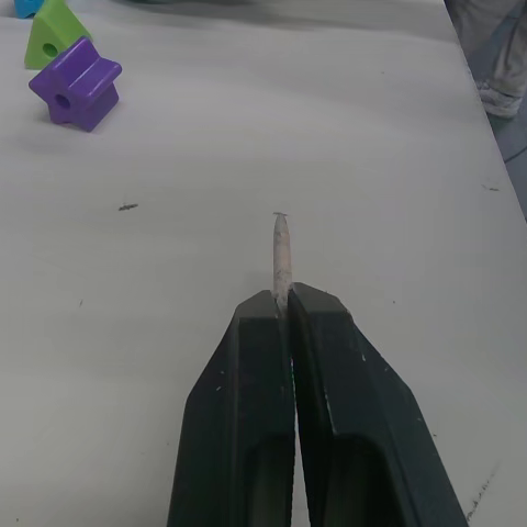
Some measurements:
Q: open gripper how much for the purple block (metres)?
A: 0.037 meters
